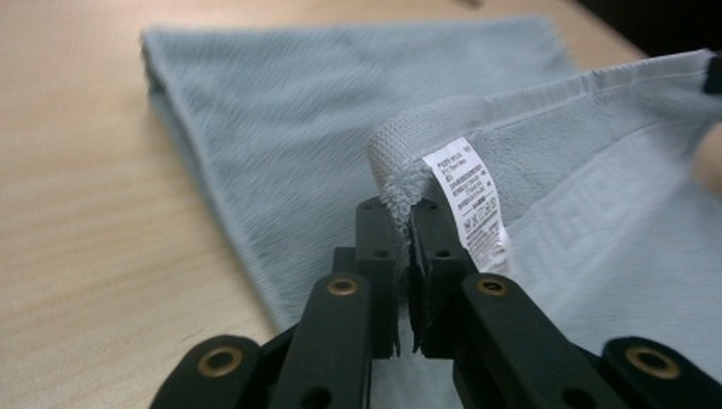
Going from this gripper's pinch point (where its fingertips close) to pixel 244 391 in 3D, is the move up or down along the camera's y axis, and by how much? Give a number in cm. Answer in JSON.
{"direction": "down", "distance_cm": 1.9}

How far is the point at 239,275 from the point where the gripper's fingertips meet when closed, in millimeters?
65

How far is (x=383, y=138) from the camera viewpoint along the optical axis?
0.12m

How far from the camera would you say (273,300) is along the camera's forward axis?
0.14 meters

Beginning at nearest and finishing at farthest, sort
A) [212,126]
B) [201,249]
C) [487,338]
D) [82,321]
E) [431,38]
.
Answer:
[487,338] < [82,321] < [201,249] < [212,126] < [431,38]

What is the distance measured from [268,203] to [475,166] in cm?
8.8

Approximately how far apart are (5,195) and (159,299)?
6.6 centimetres

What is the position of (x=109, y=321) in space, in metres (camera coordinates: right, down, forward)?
(-0.081, 0.037, 0.118)

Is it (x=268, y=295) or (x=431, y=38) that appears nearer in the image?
(x=268, y=295)

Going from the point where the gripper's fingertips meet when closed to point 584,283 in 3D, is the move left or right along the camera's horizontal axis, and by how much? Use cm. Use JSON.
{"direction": "right", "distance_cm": 10.9}

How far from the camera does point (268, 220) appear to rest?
15.6 cm

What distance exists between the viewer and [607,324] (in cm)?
19.0

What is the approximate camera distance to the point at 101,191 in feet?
0.46

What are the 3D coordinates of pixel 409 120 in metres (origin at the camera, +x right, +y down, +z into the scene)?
(0.016, -0.028, 0.122)

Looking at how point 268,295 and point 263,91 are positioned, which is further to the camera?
point 263,91

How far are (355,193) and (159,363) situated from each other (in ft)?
0.35

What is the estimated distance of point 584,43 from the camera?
453 millimetres

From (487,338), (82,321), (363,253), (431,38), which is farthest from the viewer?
(431,38)

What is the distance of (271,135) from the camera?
0.18m

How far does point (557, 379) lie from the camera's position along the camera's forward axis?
0.161 feet

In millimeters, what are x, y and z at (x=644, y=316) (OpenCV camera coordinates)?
(158, 62, 204)

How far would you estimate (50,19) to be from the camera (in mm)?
182

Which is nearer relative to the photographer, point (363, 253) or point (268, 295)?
point (363, 253)

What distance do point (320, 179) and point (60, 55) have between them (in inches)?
5.30

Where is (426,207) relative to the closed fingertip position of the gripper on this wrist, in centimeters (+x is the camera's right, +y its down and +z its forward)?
(0.9, -0.7, -0.9)

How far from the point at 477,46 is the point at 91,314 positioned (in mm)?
316

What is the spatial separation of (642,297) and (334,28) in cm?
25.1
